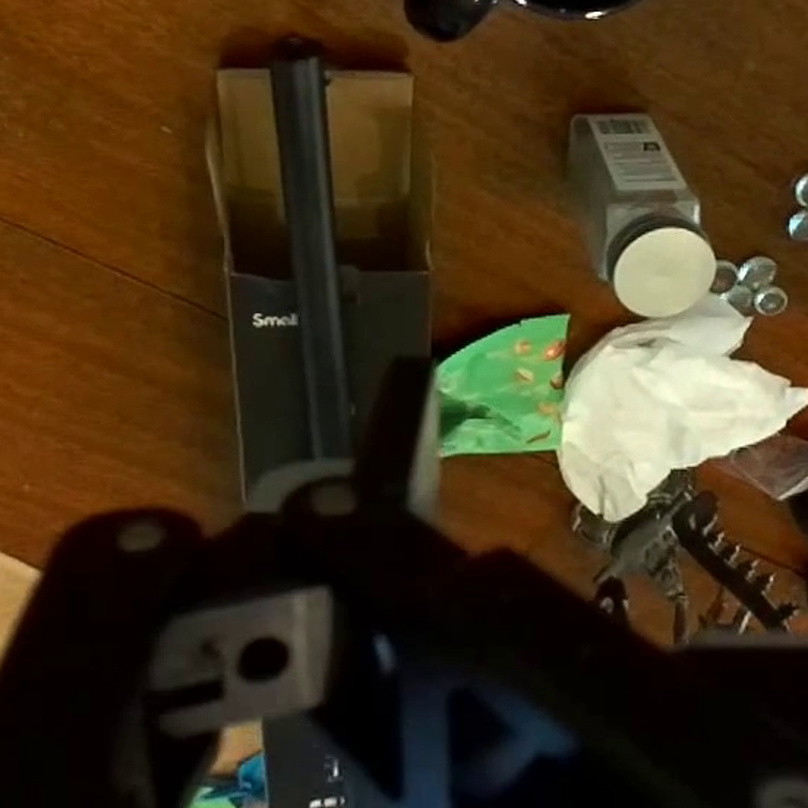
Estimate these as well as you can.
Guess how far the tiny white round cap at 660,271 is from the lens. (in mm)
The tiny white round cap at 660,271 sits about 430 millimeters away.
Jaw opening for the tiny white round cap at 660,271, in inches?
Around 1.7 inches across.
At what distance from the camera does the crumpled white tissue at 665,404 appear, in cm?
Maybe 58.3 centimeters.
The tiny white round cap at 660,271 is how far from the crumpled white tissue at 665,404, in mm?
roughly 170 millimeters
